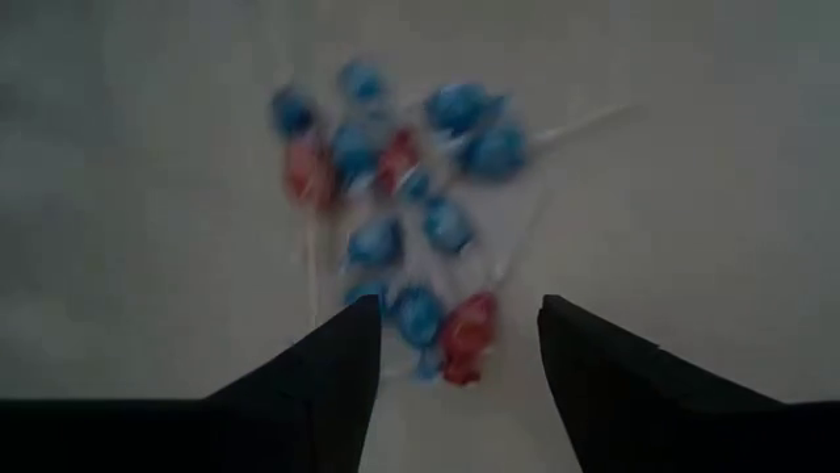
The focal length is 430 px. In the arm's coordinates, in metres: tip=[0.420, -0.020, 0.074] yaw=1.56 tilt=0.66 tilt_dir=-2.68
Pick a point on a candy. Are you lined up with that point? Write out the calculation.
Candy: pixel (376, 243)
Going straight down, the gripper lands at: (510, 319)
Gap right in the picture ≈ -0.055 m
Gap up in the picture ≈ 0.032 m
Picture right, in the arm's axes = (cos(yaw), sin(yaw)) = (cos(1.56), sin(1.56)) = (0.011, 1.000)
Picture up, in the arm's axes = (-sin(yaw), cos(yaw)) = (-1.000, 0.011)
Move = gap right × picture right + gap up × picture up = -0.055 × (0.011, 1.000) + 0.032 × (-1.000, 0.011) = (-0.033, -0.055) m
Goal = tip + move = (0.420, -0.020) + (-0.033, -0.055) = (0.387, -0.075) m
Distance to move = √((-0.033)² + (-0.055)²) = 0.064 m
Lined up (within 0.02 m)? 0.064 ≥ 0.02, so no
